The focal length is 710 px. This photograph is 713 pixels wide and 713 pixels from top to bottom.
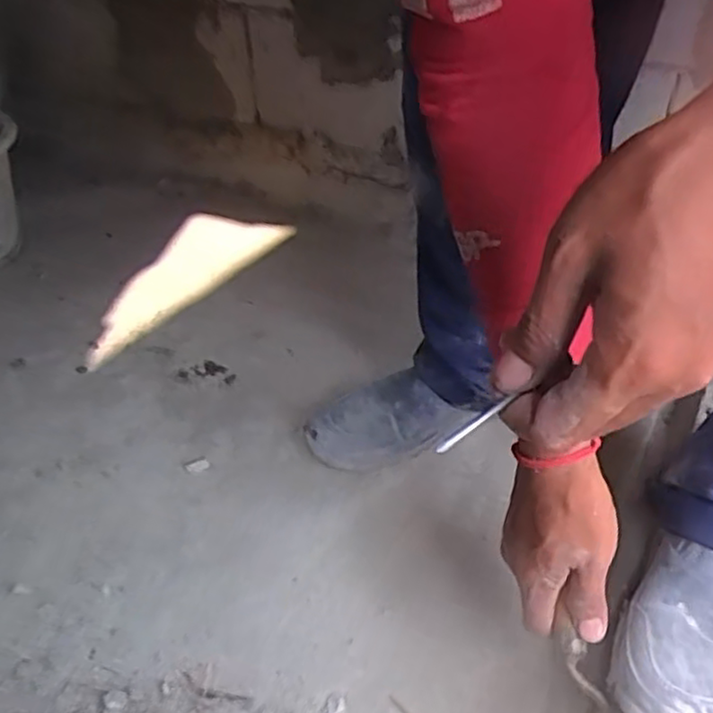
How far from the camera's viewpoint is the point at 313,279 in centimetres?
98.9

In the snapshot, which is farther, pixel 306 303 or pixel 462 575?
pixel 306 303

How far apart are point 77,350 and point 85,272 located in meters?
0.20

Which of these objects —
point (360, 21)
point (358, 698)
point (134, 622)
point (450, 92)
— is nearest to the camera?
point (450, 92)

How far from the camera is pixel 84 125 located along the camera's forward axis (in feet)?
3.78

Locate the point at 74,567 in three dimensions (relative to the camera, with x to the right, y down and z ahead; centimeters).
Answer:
(-23.4, 18.1, 61.7)

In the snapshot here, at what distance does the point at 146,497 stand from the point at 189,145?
64.0cm

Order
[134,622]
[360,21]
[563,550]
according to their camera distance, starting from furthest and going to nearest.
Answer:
[360,21] → [134,622] → [563,550]

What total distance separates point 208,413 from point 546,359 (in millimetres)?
543

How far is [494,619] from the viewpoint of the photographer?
556 mm

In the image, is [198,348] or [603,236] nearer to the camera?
[603,236]

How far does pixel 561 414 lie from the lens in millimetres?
259

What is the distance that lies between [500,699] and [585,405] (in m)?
0.35

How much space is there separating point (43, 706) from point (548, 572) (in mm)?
371

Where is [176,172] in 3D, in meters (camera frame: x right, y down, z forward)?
(-0.273, -0.282, 1.168)

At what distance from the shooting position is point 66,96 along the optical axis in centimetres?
114.9

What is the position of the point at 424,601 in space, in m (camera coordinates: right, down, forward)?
(0.059, 0.206, 0.576)

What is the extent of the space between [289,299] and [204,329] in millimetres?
121

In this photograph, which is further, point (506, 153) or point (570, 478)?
point (570, 478)

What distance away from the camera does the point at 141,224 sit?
112.2 centimetres

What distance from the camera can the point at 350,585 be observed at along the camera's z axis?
593 mm

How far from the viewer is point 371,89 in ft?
3.28

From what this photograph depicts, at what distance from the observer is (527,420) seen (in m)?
0.27
